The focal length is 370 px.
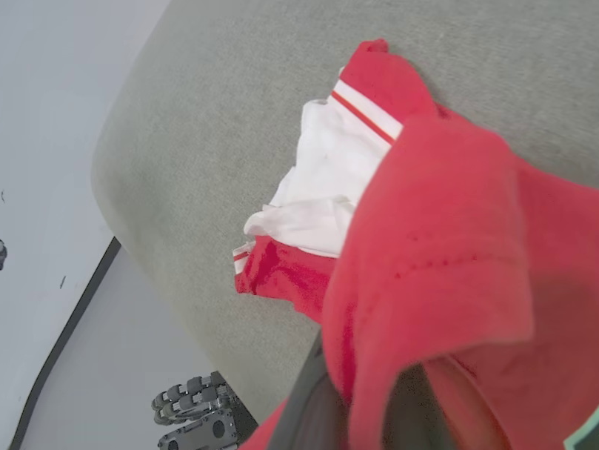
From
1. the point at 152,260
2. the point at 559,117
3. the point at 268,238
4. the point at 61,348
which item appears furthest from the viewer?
the point at 61,348

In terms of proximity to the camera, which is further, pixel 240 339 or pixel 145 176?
pixel 145 176

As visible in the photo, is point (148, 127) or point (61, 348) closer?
point (148, 127)

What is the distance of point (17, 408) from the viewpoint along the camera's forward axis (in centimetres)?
102.6

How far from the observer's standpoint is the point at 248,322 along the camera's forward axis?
283 millimetres

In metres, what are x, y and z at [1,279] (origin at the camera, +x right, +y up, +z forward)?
(-0.657, -0.123, 0.890)

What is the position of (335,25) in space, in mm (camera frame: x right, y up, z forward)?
(30, 165, 303)

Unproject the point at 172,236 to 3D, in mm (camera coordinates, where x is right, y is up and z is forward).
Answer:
(-116, -12, 359)

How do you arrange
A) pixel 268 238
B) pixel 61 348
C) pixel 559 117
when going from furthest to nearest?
pixel 61 348 > pixel 268 238 > pixel 559 117

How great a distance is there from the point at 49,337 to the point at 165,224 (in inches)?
33.53

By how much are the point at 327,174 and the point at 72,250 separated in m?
0.900

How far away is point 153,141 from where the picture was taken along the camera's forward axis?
1.359ft

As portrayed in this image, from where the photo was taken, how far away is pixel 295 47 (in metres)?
0.325

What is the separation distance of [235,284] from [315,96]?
0.159 meters

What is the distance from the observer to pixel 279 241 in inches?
10.06

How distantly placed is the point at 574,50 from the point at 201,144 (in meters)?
0.306

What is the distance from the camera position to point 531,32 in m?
0.199

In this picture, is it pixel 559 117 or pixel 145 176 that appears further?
pixel 145 176

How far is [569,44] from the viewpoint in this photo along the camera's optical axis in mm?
184

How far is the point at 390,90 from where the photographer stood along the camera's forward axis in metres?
0.226

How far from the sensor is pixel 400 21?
0.263 m

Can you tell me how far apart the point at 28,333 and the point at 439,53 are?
1114 millimetres

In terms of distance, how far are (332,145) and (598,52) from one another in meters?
0.159
